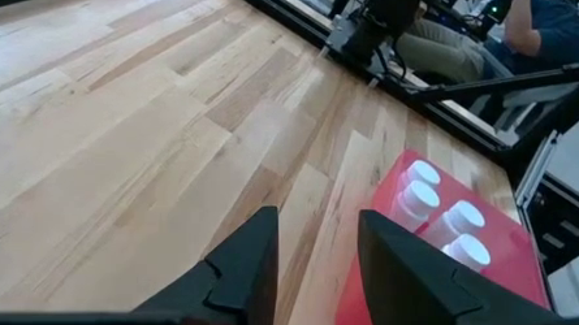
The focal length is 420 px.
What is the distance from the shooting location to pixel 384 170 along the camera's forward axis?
23.00 inches

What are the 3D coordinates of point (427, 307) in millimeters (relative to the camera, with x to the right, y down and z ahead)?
(22, 23, 67)

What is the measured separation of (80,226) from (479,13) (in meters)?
2.252

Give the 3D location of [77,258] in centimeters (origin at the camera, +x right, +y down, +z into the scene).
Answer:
(-14.7, 6.6, 29.0)

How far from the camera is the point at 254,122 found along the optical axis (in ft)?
1.683

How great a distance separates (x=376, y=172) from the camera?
57.1 cm

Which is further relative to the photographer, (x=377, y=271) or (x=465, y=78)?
(x=465, y=78)

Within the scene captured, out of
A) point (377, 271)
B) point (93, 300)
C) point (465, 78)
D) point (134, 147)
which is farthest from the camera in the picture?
point (465, 78)

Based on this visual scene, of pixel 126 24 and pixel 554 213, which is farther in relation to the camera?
pixel 554 213

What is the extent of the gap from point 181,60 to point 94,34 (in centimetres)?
10.4

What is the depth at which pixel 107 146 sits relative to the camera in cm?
37.4

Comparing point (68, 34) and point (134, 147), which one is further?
point (68, 34)

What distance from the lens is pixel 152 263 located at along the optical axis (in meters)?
0.316

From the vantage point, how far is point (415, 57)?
2229 mm

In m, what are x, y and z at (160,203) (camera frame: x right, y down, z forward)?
(-0.110, 0.035, 0.358)

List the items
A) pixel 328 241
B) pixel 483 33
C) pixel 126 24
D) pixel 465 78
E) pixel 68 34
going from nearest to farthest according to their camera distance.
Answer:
1. pixel 328 241
2. pixel 68 34
3. pixel 126 24
4. pixel 483 33
5. pixel 465 78

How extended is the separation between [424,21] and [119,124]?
2.164 meters

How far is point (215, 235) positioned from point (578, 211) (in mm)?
781

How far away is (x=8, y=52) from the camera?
0.394 meters

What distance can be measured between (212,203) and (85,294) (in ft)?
0.453

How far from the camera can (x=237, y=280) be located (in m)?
0.068

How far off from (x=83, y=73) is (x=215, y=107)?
0.471ft

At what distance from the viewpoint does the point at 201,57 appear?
1.837 ft
